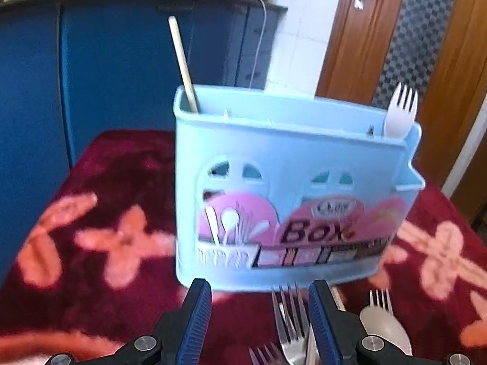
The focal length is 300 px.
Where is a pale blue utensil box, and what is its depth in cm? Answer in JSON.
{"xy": [320, 192], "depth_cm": 18.2}
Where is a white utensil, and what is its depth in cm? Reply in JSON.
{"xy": [208, 209], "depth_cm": 18.2}
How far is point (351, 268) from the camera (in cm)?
25.4
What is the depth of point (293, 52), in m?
1.43
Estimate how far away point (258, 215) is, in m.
0.19
